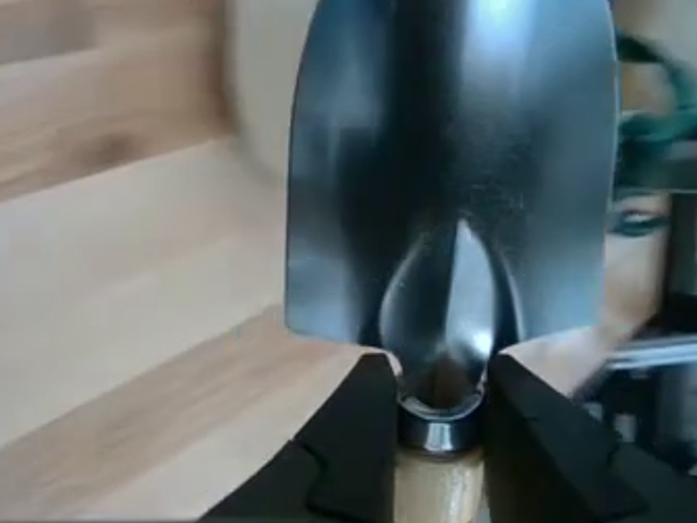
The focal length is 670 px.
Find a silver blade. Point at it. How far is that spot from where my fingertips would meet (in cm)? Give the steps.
Where the fingertips would meet: at (440, 391), depth ≈ 11.0 cm
Silver blade: at (453, 123), depth ≈ 9.5 cm
Ahead = object depth − fingertip depth = 9.5 − 11.0 = -1.5 cm
Right of the fingertips ≈ 0.0 cm
Down from the fingertips ≈ -4.0 cm
Straight-line distance = √(ahead² + right² + down²) = √((-1.5)² + 0.0² + (-4.0)²) = 4.3 cm
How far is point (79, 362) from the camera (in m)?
0.286
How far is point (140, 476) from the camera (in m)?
0.321
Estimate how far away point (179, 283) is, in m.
0.317
